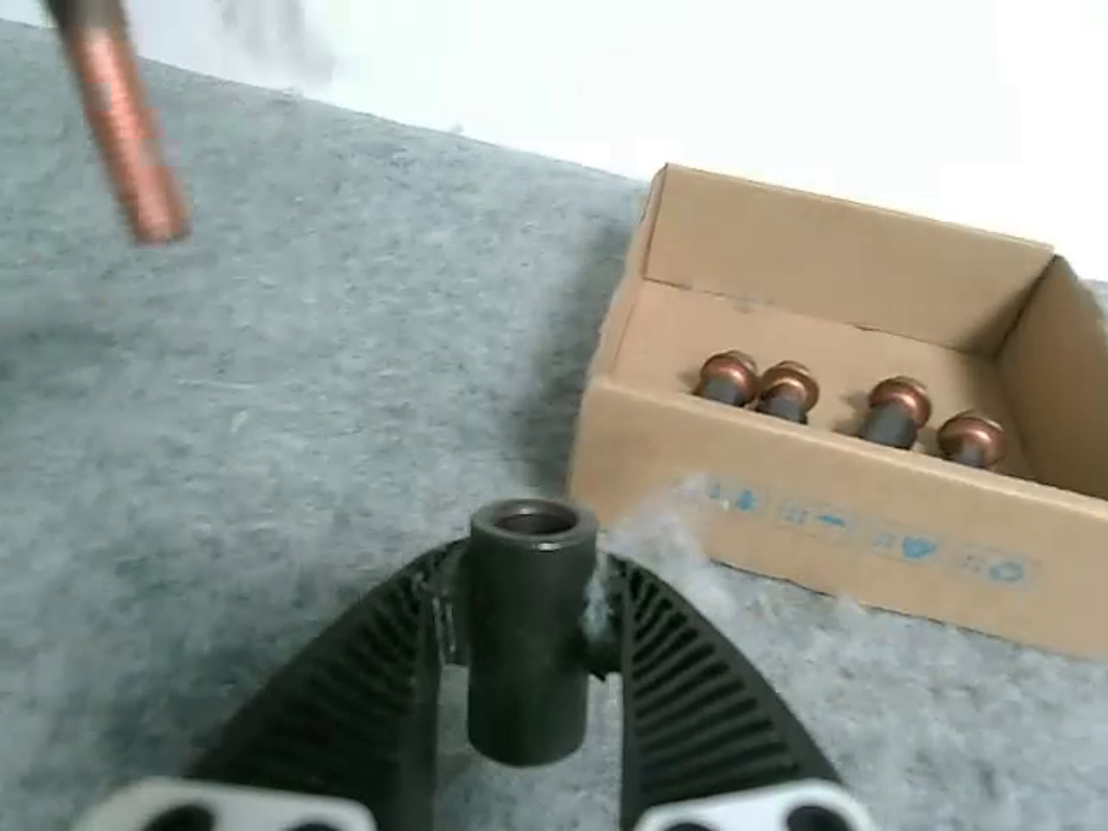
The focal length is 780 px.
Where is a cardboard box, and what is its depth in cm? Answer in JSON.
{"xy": [859, 293], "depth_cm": 31.5}
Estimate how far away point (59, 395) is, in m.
0.235
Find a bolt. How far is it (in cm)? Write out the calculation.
Pixel: (897, 414)
Edges: (870, 403), (926, 420)
Size in the image = sqrt((926 - 870)^2 + (420 - 403)^2) = 59 px
Actual size: about 1.9 cm
Distance from the camera = focal length * actual size / size in the image = 780 * 1.9 / 59 = 25.1 cm
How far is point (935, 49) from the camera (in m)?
0.345
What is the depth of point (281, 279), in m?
0.297
